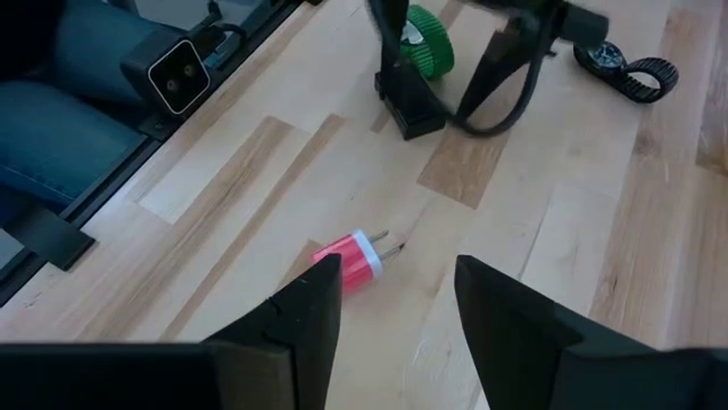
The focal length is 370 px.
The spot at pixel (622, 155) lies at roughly 281 millimeters from the camera.
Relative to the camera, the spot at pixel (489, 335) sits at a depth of 83 millimeters.
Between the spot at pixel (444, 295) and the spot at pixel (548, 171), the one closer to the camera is the spot at pixel (444, 295).
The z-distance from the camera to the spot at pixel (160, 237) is 250 millimeters.
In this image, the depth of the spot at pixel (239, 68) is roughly 322 millimeters.
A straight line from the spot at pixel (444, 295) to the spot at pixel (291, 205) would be 119 millimeters long.
